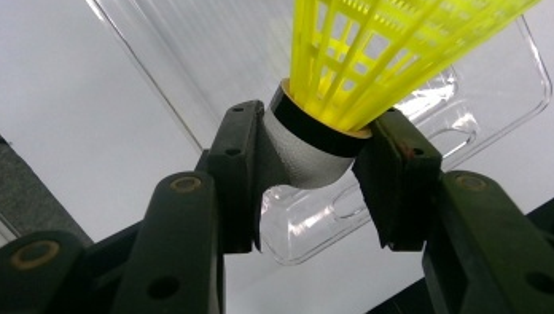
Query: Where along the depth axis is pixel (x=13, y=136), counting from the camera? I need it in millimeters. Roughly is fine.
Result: 225 millimeters
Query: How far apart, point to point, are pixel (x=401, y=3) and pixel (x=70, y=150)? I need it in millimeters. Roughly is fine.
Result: 227 millimeters
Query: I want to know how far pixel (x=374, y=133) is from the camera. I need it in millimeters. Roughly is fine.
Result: 95 millimeters
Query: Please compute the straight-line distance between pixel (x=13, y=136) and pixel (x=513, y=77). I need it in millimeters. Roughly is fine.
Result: 335 millimeters
